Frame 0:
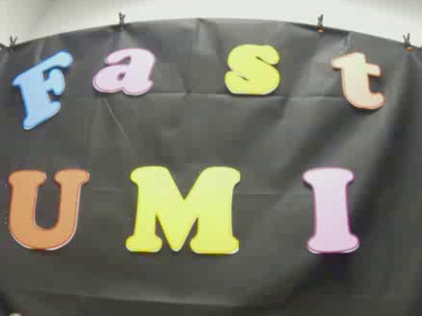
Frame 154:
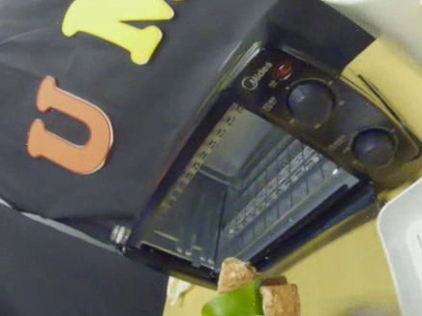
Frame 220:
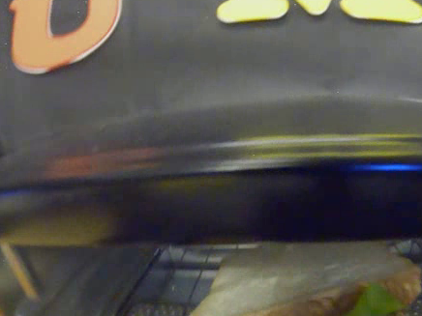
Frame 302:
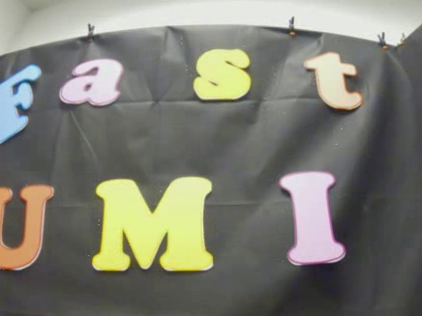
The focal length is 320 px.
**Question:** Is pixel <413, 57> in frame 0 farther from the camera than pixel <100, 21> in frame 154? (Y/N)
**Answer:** Y

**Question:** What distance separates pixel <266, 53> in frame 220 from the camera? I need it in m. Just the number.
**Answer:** 0.483

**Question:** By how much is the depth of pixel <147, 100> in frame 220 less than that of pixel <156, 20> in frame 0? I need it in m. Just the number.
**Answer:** 0.664

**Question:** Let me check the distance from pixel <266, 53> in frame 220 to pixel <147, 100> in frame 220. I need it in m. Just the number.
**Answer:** 0.222

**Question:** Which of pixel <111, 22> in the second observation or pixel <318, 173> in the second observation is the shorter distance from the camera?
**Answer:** pixel <318, 173> in the second observation

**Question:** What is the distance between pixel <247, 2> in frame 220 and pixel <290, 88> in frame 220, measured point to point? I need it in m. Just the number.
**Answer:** 0.193

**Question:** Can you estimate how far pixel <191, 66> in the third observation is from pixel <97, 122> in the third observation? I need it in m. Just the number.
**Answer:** 0.214

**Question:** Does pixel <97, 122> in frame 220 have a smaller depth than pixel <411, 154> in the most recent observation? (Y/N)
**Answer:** Y

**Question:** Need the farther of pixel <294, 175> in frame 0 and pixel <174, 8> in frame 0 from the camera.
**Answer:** pixel <174, 8> in frame 0

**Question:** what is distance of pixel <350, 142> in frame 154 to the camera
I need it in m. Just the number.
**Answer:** 0.250

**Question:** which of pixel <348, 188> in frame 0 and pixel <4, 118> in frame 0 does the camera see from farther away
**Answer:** pixel <4, 118> in frame 0

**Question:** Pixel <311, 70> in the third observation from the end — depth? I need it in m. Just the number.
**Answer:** 0.217

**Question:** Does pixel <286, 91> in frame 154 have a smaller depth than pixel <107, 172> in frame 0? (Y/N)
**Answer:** Y

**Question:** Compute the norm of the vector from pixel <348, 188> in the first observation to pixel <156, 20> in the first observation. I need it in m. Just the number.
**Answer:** 1.071

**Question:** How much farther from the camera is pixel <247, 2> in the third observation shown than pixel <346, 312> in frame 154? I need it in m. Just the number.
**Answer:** 0.247

